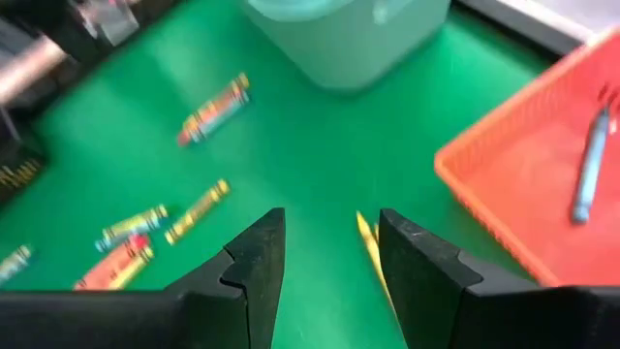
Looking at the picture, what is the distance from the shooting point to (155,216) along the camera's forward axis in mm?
319

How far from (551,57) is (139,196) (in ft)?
1.354

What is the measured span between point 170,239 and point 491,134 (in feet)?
0.942

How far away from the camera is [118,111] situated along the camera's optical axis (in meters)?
0.416

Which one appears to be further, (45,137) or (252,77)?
(45,137)

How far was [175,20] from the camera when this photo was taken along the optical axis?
0.456 m

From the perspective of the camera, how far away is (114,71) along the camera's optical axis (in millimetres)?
456

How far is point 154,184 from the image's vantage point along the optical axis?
0.345m

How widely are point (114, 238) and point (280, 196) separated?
0.607ft

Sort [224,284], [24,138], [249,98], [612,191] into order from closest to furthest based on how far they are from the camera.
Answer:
[224,284], [612,191], [249,98], [24,138]

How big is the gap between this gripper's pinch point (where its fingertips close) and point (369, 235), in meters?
0.145

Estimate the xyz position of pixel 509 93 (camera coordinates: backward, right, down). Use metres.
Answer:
(-0.260, 0.168, -0.065)

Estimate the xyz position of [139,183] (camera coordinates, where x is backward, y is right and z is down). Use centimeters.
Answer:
(-35.3, -18.8, 1.4)

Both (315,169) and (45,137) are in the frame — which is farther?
(45,137)

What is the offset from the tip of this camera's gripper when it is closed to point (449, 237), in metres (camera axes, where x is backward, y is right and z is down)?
(-0.124, 0.094, 0.030)

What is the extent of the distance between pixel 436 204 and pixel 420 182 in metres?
0.021

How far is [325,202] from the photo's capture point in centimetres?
27.5

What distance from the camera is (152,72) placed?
42.6cm

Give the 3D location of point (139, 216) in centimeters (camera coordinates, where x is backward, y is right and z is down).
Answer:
(-33.2, -17.9, 4.8)

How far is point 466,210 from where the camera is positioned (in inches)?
9.28

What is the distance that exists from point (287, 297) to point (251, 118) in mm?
184

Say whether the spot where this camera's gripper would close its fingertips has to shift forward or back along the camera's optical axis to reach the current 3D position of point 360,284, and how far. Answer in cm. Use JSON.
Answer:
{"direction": "forward", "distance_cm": 13.0}

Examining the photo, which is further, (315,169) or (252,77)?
(252,77)

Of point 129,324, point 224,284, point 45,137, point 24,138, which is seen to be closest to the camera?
point 129,324

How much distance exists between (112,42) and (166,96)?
0.158m

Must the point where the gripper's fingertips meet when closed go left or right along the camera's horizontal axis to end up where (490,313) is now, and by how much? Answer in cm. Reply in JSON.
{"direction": "right", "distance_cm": 2.1}

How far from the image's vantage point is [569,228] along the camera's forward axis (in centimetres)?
20.8
